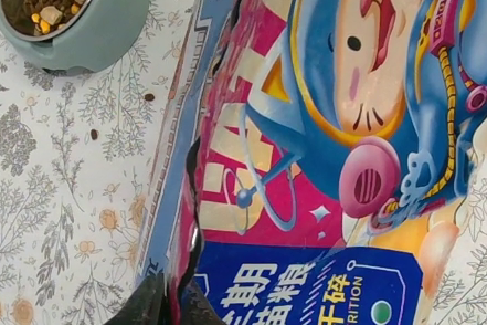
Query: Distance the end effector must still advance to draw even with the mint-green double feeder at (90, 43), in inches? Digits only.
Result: 12.5
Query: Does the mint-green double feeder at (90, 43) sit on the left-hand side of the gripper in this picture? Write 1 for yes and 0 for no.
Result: 1
